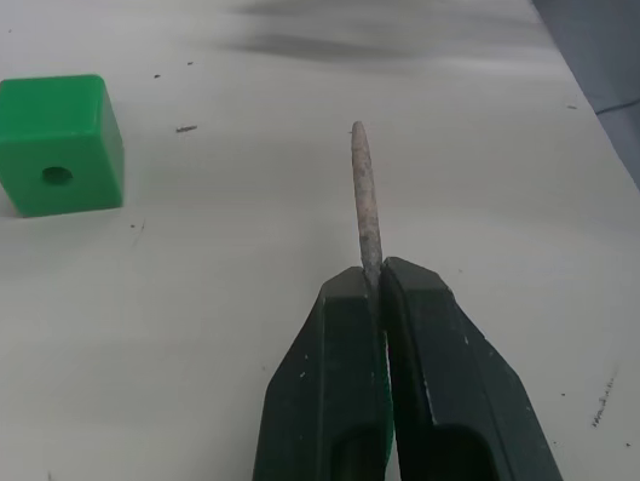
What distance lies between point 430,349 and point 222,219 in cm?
9.2

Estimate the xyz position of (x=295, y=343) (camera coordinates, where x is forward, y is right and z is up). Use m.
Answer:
(0.074, -0.004, -0.016)

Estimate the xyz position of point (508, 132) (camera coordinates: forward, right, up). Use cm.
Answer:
(18.4, 7.4, 4.2)

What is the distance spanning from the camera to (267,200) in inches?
5.99

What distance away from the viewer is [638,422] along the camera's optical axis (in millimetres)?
113

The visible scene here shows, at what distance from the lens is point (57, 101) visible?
0.433 feet

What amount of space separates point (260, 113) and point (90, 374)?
108mm

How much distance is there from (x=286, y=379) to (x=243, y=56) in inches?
6.67

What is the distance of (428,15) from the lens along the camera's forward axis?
241 millimetres

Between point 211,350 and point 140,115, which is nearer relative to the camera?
point 211,350

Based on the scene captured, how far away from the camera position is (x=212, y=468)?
0.335 ft

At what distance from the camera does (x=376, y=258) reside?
0.098 meters

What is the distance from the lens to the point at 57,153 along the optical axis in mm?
127

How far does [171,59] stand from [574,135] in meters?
0.167

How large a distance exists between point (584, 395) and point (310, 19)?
0.640ft

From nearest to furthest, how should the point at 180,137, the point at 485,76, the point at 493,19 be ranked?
1. the point at 180,137
2. the point at 485,76
3. the point at 493,19

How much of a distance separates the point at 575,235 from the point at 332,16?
0.155 meters

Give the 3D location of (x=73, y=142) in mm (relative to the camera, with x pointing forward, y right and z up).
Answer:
(126, -65, 26)

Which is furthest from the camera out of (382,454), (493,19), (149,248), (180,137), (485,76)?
(493,19)

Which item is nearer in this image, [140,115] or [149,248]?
[149,248]

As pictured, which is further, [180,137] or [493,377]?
[180,137]

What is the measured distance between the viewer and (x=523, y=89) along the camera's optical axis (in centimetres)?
20.5

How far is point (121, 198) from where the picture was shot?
0.475ft
